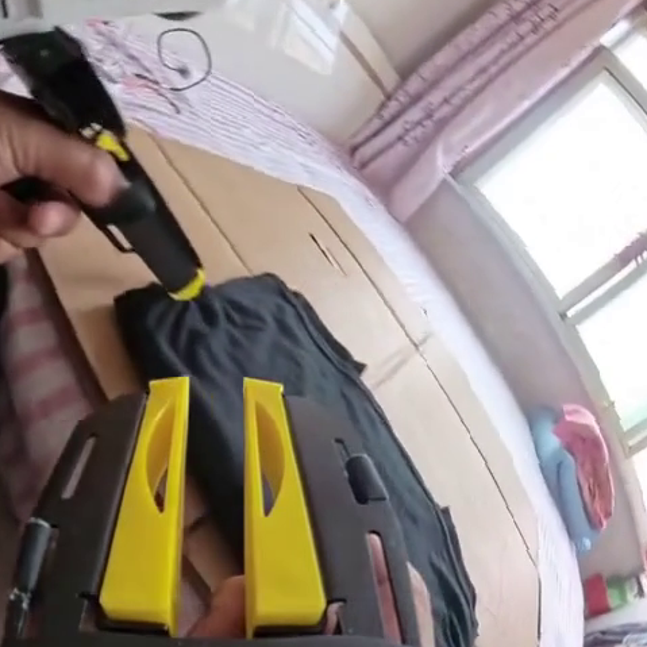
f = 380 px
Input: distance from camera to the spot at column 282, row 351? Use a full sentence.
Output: Looking through the camera, the spot at column 282, row 351 is about 52.0 cm away.
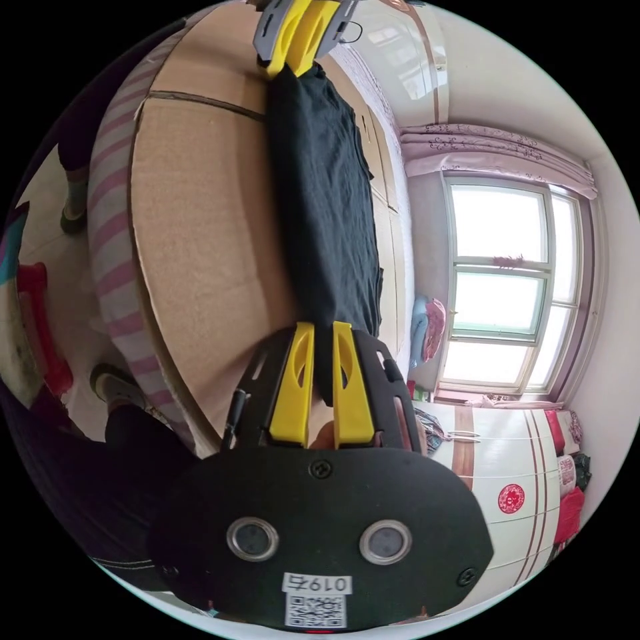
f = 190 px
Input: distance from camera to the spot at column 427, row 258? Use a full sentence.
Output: Looking through the camera, the spot at column 427, row 258 is about 242.8 cm away.
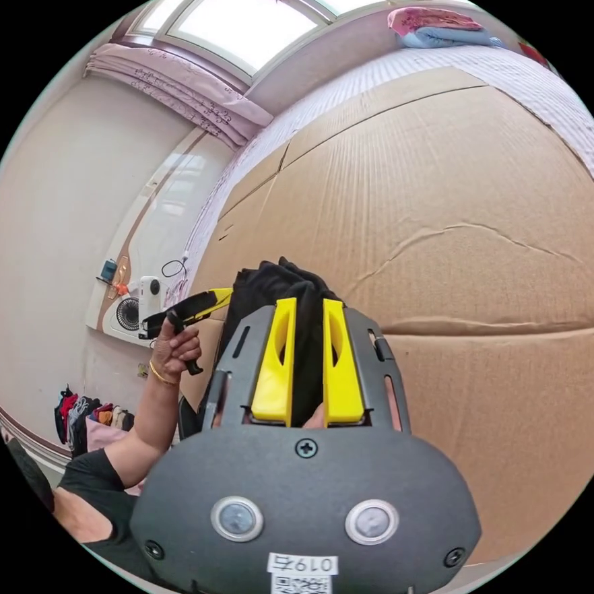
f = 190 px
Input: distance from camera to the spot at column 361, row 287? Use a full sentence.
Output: Looking through the camera, the spot at column 361, row 287 is about 27.0 cm away.
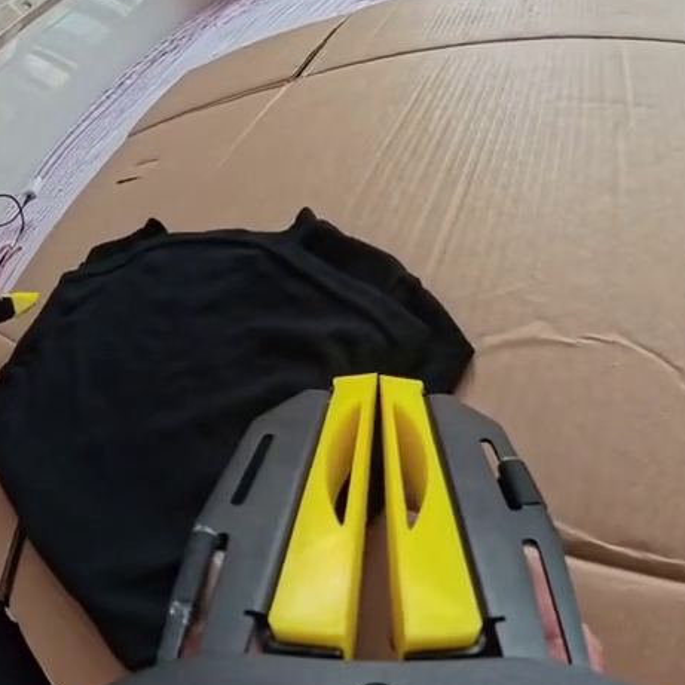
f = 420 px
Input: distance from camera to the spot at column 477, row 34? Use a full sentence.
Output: Looking through the camera, the spot at column 477, row 34 is about 56.0 cm away.
